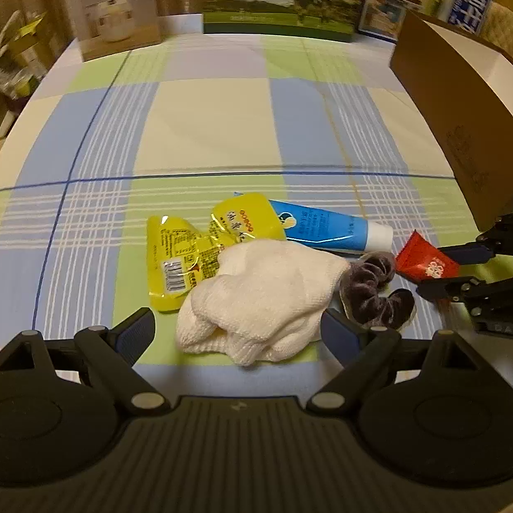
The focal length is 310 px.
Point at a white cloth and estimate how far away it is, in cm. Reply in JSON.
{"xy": [268, 295], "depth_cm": 16.4}
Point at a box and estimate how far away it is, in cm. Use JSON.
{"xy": [474, 98], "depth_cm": 24.3}
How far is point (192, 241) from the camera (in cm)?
23.5
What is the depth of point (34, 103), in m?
0.349
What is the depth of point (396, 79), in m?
0.408
